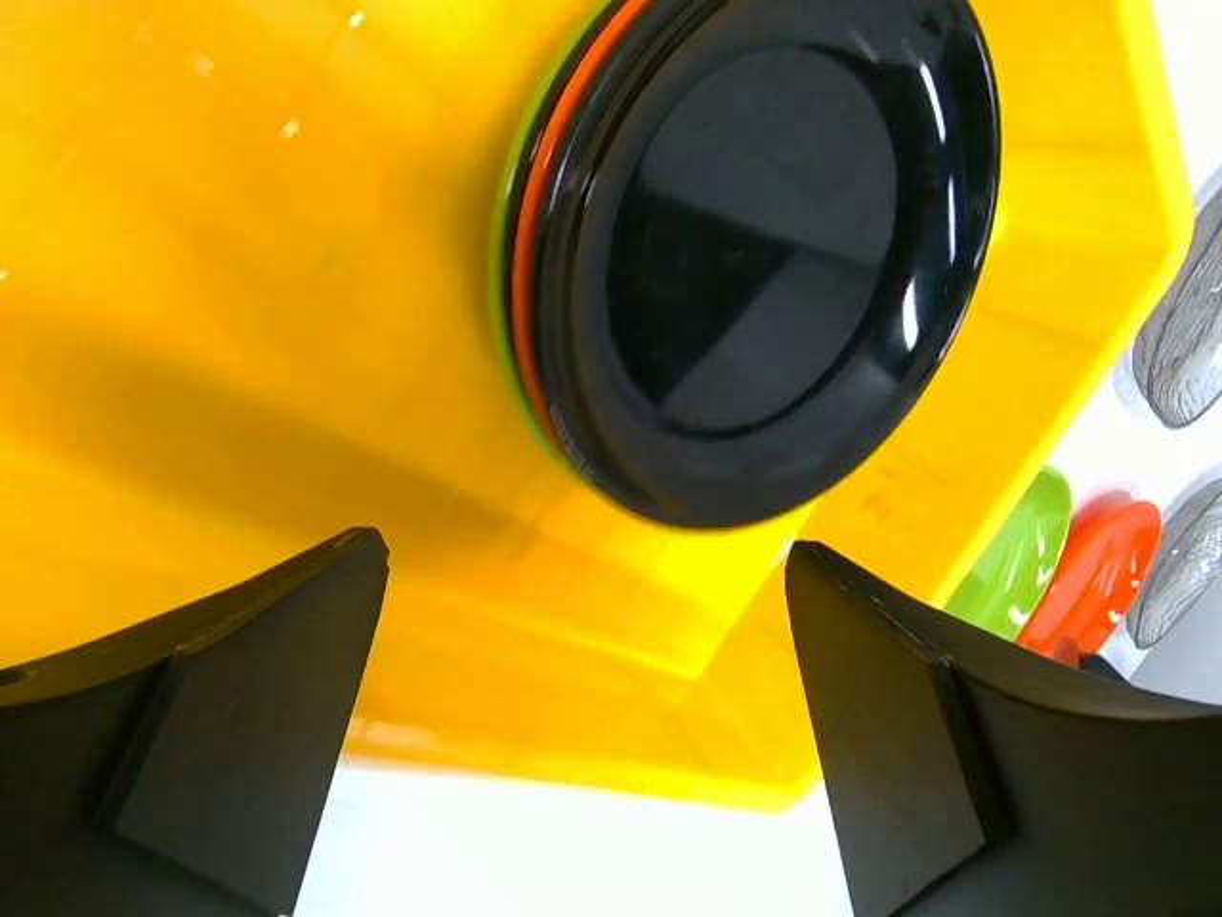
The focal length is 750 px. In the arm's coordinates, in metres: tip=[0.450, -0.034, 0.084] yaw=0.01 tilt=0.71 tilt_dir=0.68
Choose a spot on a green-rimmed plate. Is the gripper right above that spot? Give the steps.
Green-rimmed plate: at (505, 279)
Spot straight below the gripper: (452, 437)
Gap right in the picture ≈ 0.008 m
Gap up in the picture ≈ 0.044 m
Picture right, in the arm's axes = (cos(yaw), sin(yaw)) = (cos(0.01), sin(0.01)) = (1.000, 0.010)
Picture up, in the arm's axes = (-sin(yaw), cos(yaw)) = (-0.010, 1.000)
Move = gap right * picture right + gap up * picture up = 0.008 * (1.000, 0.010) + 0.044 * (-0.010, 1.000) = (0.008, 0.044) m
Goal = tip + move = (0.450, -0.034) + (0.008, 0.044) = (0.458, 0.010) m
Distance to move = sqrt(0.008^2 + 0.044^2) = 0.045 m
Lined up (within 0.02 m)? 0.045 >= 0.02, so no
